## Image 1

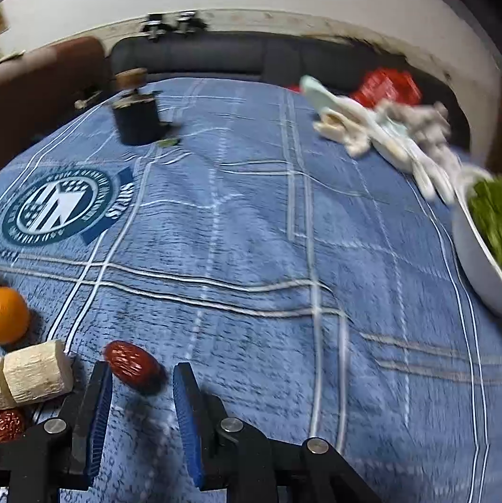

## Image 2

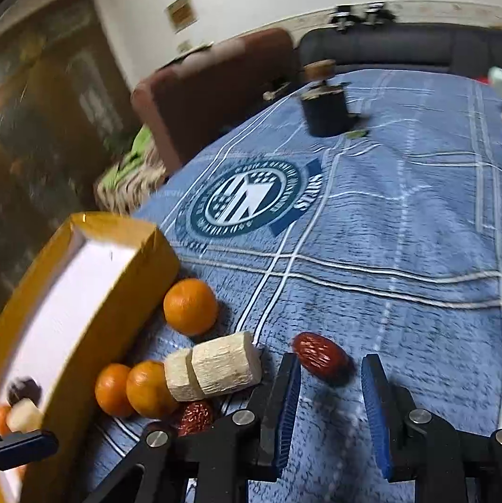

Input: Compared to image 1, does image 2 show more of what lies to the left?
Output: Yes.
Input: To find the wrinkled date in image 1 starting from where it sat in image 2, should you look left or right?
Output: Left.
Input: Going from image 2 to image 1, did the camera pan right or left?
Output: Right.
